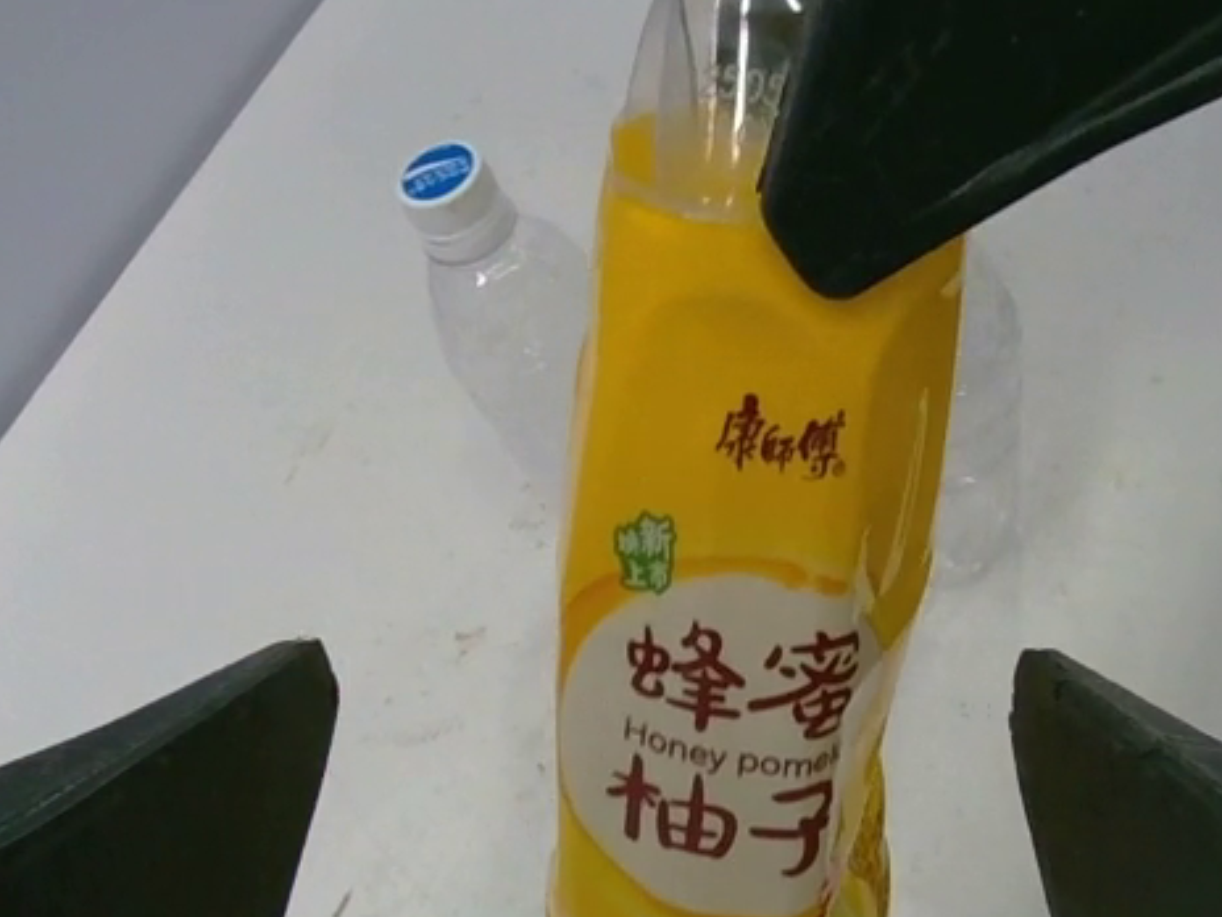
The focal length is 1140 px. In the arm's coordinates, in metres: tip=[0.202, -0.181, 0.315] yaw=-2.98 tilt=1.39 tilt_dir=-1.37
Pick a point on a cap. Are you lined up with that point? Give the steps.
Cap: pixel (462, 214)
Spot straight below the gripper: (668, 668)
Error right in the image ≈ -0.097 m
Error up in the image ≈ 0.198 m
Image right, in the arm's axes = (cos(yaw), sin(yaw)) = (cos(-2.98), sin(-2.98)) = (-0.987, -0.161)
Image up, in the arm's axes = (-sin(yaw), cos(yaw)) = (0.161, -0.987)
Move = error right * image right + error up * image up = -0.097 * (-0.987, -0.161) + 0.198 * (0.161, -0.987) = (0.128, -0.180) m
Goal = tip + move = (0.202, -0.181) + (0.128, -0.180) = (0.330, -0.361) m
Distance to move = sqrt(0.128^2 + (-0.180)^2) = 0.221 m
Lined up (within 0.02 m)? 0.221 >= 0.02, so no
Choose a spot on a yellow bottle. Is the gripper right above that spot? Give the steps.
Yellow bottle: pixel (765, 393)
Spot straight below the gripper: (668, 668)
Error right in the image ≈ 0.020 m
Error up in the image ≈ 0.012 m
Image right, in the arm's axes = (cos(yaw), sin(yaw)) = (cos(-2.98), sin(-2.98)) = (-0.987, -0.161)
Image up, in the arm's axes = (-sin(yaw), cos(yaw)) = (0.161, -0.987)
Move = error right * image right + error up * image up = 0.020 * (-0.987, -0.161) + 0.012 * (0.161, -0.987) = (-0.018, -0.015) m
Goal = tip + move = (0.202, -0.181) + (-0.018, -0.015) = (0.184, -0.196) m
Distance to move = sqrt((-0.018)^2 + (-0.015)^2) = 0.023 m
Lined up (within 0.02 m)? 0.023 >= 0.02, so no
